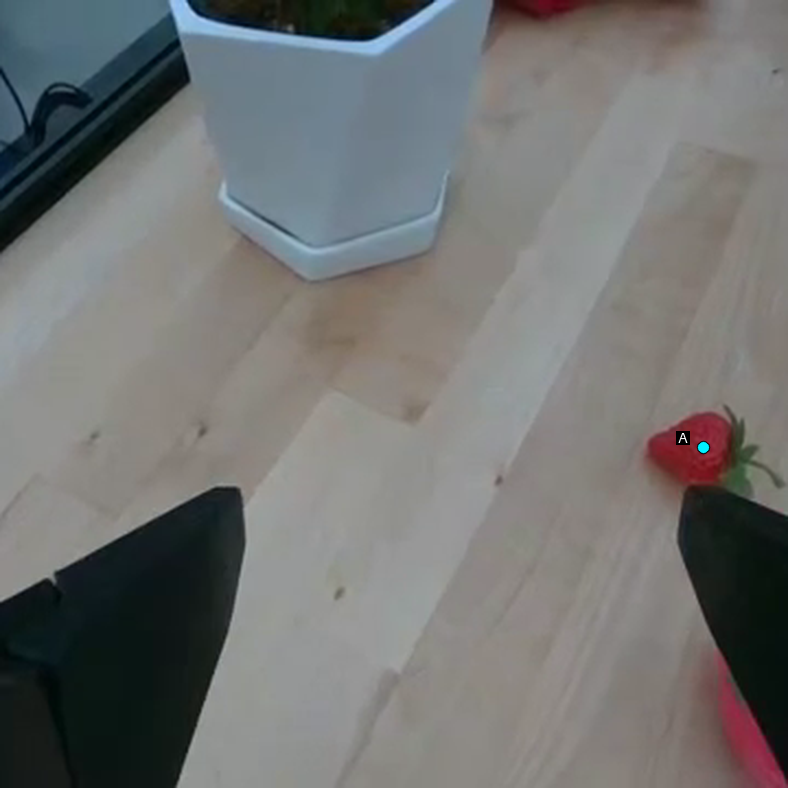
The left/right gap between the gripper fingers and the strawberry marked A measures 11.6 cm to the right.
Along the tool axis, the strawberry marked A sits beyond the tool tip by 17.8 cm.
